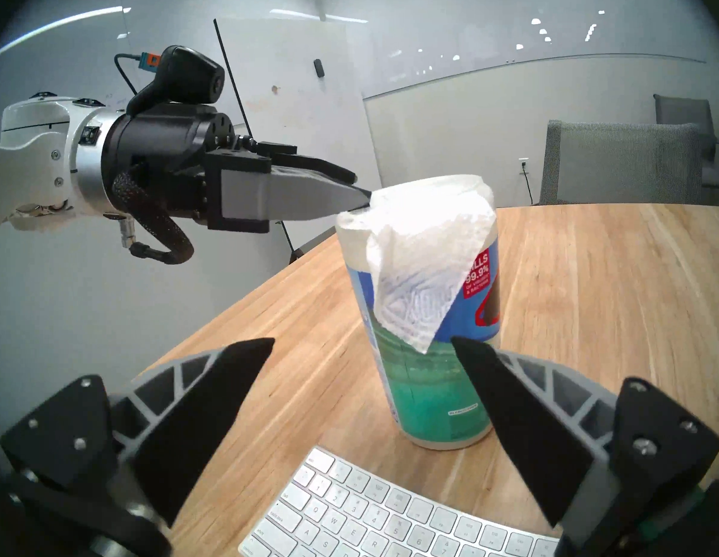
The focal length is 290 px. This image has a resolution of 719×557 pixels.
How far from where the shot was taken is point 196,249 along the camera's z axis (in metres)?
1.660

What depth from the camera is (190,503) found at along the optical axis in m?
0.244

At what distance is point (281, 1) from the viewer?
1.857 m

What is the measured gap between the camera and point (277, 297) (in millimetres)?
582

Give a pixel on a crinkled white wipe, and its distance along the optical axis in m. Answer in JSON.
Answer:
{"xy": [422, 265], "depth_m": 0.145}

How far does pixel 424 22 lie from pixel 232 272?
7.565 feet

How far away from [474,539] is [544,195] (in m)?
0.938

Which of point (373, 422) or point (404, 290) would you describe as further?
point (373, 422)

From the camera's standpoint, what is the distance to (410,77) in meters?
2.167

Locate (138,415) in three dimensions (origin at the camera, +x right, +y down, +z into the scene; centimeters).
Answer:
(-5.3, 3.3, 6.2)

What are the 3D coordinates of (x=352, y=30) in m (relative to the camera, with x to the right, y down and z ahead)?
(-0.062, -2.103, 2.168)

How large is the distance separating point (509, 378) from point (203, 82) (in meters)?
0.223

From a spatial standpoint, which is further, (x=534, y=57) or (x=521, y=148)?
(x=521, y=148)

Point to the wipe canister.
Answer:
(434, 339)

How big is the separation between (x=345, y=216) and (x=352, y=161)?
7.700 feet

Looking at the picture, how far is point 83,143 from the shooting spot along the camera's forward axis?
0.487 feet

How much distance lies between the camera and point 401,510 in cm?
20.4

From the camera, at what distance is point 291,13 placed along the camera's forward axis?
1.953 m

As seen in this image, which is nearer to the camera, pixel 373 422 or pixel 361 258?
pixel 361 258
